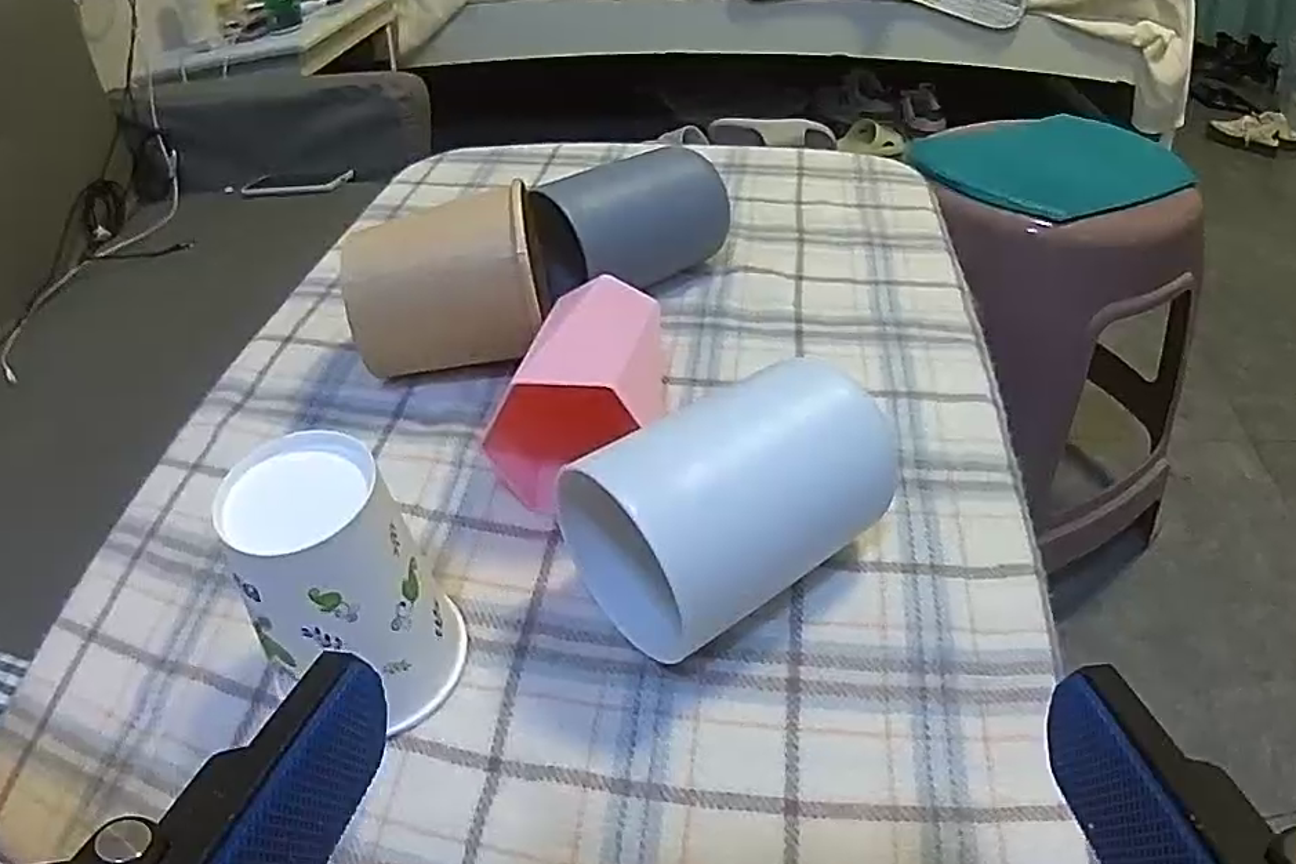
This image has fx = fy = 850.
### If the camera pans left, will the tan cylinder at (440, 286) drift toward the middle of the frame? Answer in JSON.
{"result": "yes"}

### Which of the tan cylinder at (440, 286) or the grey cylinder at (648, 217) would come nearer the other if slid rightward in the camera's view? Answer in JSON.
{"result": "the tan cylinder"}

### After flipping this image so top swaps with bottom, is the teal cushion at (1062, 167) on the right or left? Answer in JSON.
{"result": "right"}

